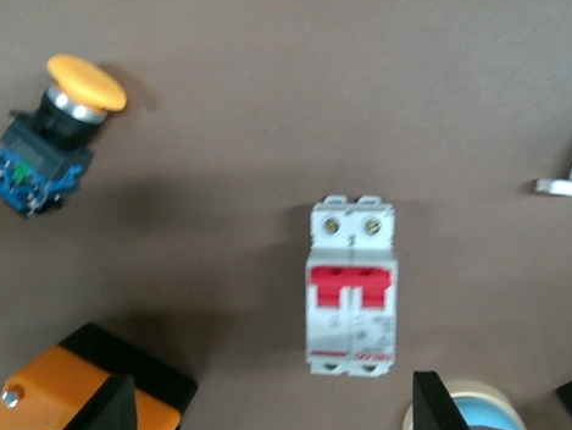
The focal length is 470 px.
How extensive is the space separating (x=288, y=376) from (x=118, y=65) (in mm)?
194

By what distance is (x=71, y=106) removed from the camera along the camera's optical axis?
0.23 metres

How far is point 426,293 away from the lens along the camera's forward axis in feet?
0.82

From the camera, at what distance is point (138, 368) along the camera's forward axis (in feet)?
0.87

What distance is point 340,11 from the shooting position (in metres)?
0.23

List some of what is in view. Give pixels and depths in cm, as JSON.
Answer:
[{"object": "circuit breaker", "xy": [351, 287], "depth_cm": 18.5}]

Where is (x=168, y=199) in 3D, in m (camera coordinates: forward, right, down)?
(0.261, -0.064, -0.008)

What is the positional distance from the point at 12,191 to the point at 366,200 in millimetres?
179

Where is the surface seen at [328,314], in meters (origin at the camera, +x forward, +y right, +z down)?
(0.190, 0.017, 0.040)

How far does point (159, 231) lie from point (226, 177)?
1.95 inches

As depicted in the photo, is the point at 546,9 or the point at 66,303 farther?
the point at 66,303

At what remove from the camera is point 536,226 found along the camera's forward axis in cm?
23.6

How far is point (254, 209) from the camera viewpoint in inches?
10.05

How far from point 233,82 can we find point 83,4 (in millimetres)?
90

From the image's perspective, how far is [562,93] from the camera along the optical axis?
8.78 inches

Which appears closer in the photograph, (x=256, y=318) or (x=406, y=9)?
(x=406, y=9)

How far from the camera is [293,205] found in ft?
0.83
